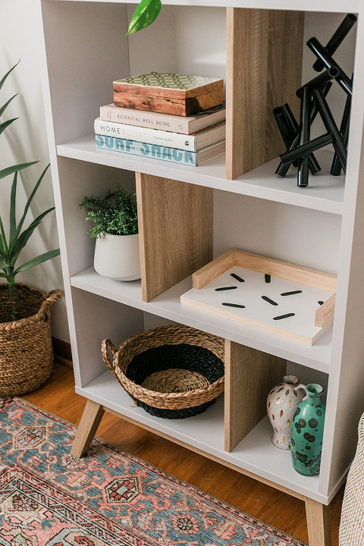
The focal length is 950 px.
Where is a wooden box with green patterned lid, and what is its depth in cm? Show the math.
Position in the image: (168, 93)
Edges: (114, 92), (223, 93)
Apparent size = sqrt((223 - 114)**2 + (93 - 92)**2) = 109 px
Actual size ~ 24.9 cm
Distance = focal length * actual size / apparent size = 950 * 24.9 / 109 = 217.0 cm
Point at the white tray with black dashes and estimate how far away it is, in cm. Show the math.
Position in the image: (265, 294)
Edges: (192, 279), (332, 308)
Apparent size = sqrt((332 - 192)**2 + (308 - 279)**2) = 143 px
Actual size ~ 34.8 cm
Distance = focal length * actual size / apparent size = 950 * 34.8 / 143 = 231.2 cm
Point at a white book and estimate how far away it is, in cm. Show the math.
Position in the image: (164, 136)
Edges: (94, 128), (223, 139)
Apparent size = sqrt((223 - 94)**2 + (139 - 128)**2) = 129 px
Actual size ~ 29.4 cm
Distance = focal length * actual size / apparent size = 950 * 29.4 / 129 = 216.5 cm
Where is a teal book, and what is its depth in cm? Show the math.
Position in the image: (161, 151)
Edges: (97, 143), (221, 154)
Apparent size = sqrt((221 - 97)**2 + (154 - 143)**2) = 124 px
Actual size ~ 28.7 cm
Distance = focal length * actual size / apparent size = 950 * 28.7 / 124 = 219.9 cm
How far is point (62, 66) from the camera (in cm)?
229.1
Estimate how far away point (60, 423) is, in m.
2.822
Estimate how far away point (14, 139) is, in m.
2.918
